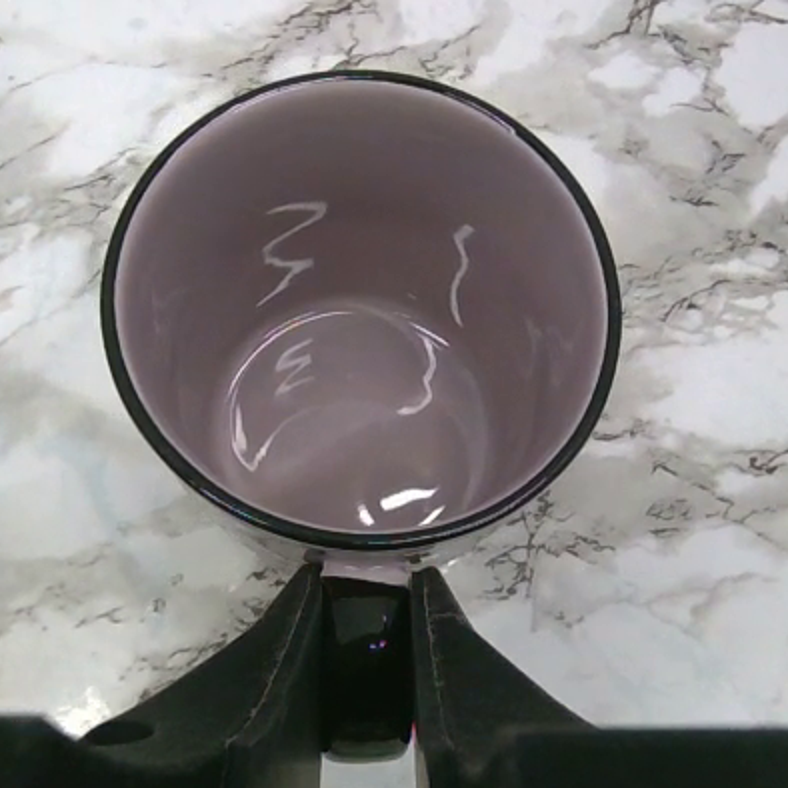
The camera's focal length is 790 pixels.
Operator: What gripper opening do I need for the mug in millimeters?
Robot: 87 millimeters
Operator: How far into the scene is the mug, counting from the camera in millimeters?
Robot: 182 millimeters
